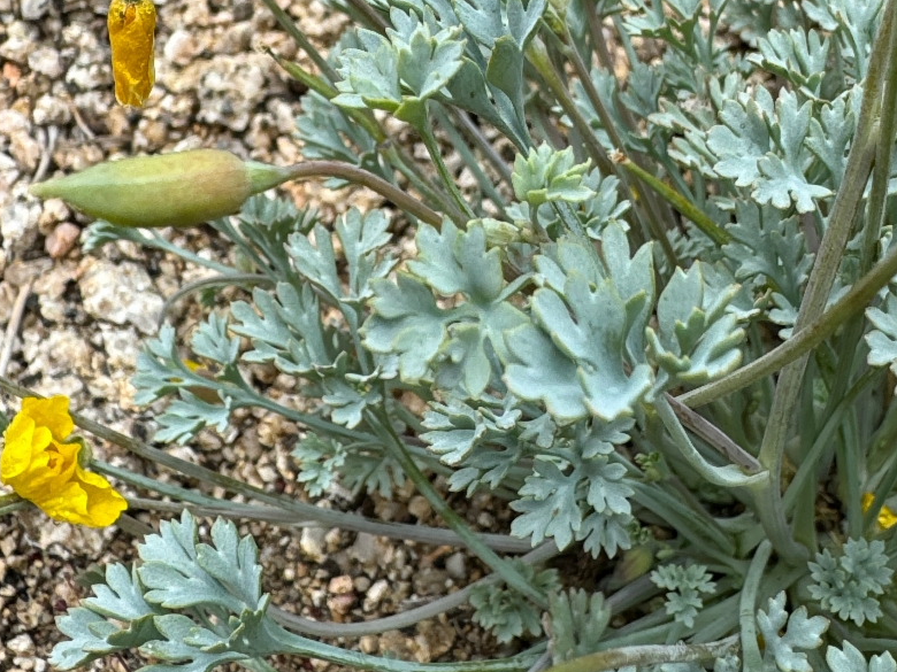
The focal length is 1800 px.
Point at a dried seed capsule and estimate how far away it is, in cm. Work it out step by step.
Position in the image: (162, 188)
Edges: (35, 194), (277, 180)
Size in pixels = sqrt((277 - 35)^2 + (194 - 180)^2) = 242 px
Physical size: about 3.6 cm
Depth = focal length * physical size / size in pixels = 1800 * 3.6 / 242 = 26.8 cm
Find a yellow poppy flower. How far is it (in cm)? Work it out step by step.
Position in the image: (54, 466)
Edges: (17, 415), (101, 528)
Size in pixels = sqrt((101 - 17)^2 + (528 - 415)^2) = 141 px
Physical size: about 2.5 cm
Depth = focal length * physical size / size in pixels = 1800 * 2.5 / 141 = 31.9 cm
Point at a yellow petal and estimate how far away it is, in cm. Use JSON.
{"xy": [131, 48], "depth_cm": 31.8}
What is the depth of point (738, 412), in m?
0.351
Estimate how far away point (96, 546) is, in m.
0.379
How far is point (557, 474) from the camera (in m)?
0.296
